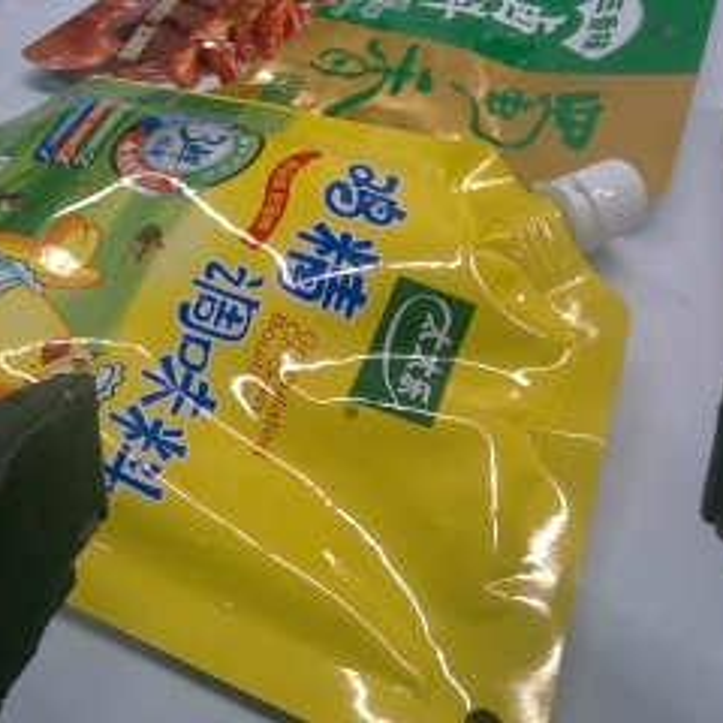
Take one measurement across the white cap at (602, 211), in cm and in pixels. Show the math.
Real size ~ 1.9 cm
Edges: (579, 169), (615, 236)
Size in the image = sqrt((615 - 579)**2 + (236 - 169)**2) = 76 px
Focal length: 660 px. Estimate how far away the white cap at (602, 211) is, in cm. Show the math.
Depth = focal length * real size / size in the image = 660 * 1.9 / 76 = 16.5 cm
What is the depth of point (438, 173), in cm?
17.4
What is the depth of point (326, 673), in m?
0.119
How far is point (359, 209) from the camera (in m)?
0.163
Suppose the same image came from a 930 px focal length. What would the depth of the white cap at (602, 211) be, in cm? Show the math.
Depth = focal length * real size / size in the image = 930 * 1.9 / 76 = 23.2 cm
